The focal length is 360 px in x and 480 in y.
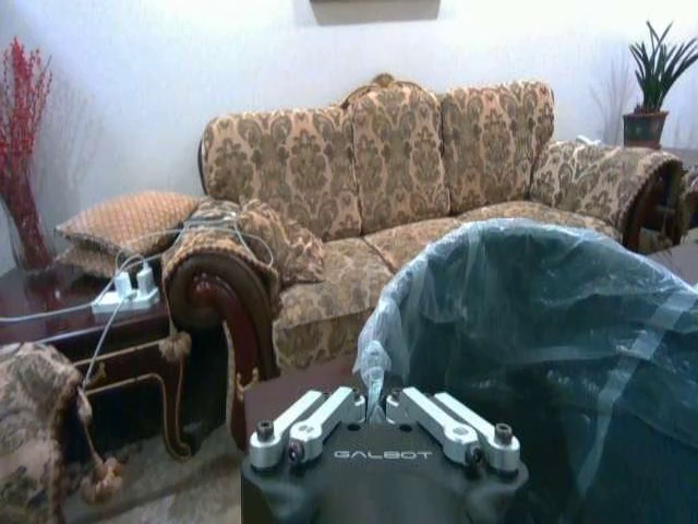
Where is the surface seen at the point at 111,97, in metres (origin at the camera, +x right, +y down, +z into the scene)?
(-1.214, -0.627, 1.760)

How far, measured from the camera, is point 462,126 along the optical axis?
2.017 metres

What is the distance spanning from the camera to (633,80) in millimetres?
2719

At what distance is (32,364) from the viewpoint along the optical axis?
71.4cm

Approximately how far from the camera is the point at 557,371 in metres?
0.238

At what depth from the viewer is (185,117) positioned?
1876 mm

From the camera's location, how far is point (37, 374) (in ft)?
2.308

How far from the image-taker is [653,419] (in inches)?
8.05

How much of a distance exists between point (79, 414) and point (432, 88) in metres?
2.138

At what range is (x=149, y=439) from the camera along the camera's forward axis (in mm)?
1468

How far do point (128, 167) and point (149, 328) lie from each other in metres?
0.946

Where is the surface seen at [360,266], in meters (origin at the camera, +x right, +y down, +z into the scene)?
(0.027, 0.006, 1.514)

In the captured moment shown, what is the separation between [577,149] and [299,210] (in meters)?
1.545

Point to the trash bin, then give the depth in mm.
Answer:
[534,350], 245 mm

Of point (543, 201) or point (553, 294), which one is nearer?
point (553, 294)

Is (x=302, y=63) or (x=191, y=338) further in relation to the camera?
(x=302, y=63)

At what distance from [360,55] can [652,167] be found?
1.532 meters

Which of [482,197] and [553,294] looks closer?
[553,294]
